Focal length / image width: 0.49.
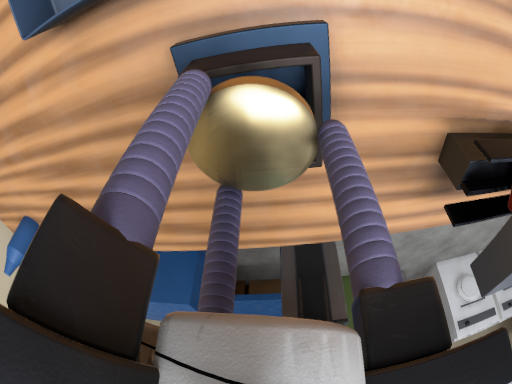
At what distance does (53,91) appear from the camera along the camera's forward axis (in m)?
0.226

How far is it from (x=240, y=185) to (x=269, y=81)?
6.2cm

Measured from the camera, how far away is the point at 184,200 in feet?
1.197

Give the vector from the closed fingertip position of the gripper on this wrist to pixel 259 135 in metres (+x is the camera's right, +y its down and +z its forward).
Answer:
(0.003, 0.004, -0.017)

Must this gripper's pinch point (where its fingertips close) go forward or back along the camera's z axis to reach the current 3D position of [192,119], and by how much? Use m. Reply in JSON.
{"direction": "back", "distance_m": 0.055}

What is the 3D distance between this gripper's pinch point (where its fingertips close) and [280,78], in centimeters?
10.5

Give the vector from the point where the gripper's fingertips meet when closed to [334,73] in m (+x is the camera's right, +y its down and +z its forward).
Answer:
(0.080, -0.086, 0.086)

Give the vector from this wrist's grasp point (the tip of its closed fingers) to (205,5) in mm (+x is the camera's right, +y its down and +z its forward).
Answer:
(-43, -134, 40)

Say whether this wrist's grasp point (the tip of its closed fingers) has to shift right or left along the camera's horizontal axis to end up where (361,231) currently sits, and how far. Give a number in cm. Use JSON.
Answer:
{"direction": "right", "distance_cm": 3.5}

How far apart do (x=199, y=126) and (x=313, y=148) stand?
0.059 m

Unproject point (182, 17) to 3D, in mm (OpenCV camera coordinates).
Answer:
(-67, -160, 185)

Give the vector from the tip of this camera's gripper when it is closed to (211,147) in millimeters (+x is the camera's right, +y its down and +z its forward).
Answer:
(-21, 9, -11)

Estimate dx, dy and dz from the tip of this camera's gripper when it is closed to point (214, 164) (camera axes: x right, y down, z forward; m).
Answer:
(-0.021, 0.017, -0.003)

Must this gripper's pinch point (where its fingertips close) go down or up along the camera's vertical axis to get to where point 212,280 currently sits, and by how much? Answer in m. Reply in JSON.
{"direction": "down", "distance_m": 0.073}

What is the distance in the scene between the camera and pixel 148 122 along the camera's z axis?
70 mm

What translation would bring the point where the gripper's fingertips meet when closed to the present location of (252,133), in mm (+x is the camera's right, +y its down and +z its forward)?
(0, 4, -18)

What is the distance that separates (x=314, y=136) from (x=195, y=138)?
0.060 m

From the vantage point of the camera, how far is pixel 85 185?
13.66 inches

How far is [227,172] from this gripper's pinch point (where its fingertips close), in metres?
0.025

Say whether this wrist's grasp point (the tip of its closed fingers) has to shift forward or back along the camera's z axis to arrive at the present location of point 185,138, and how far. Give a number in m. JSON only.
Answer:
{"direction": "back", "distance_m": 0.062}
